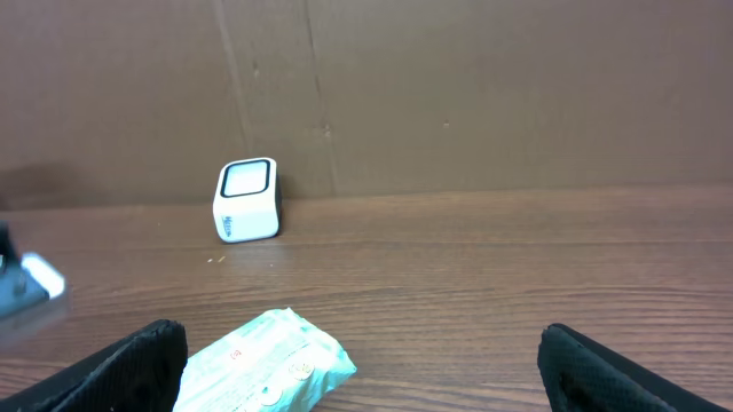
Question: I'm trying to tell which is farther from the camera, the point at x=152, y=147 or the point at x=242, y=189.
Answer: The point at x=152, y=147, I'd say.

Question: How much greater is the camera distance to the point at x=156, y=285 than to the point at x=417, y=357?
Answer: Depth difference is 0.15 metres.

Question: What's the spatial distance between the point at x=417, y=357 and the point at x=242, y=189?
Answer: Approximately 0.36 metres.

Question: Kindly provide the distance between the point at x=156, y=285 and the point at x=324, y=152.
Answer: approx 0.32 metres

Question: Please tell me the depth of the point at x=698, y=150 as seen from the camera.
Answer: Around 0.53 metres.

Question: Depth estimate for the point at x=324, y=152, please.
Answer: It's about 0.63 metres away.

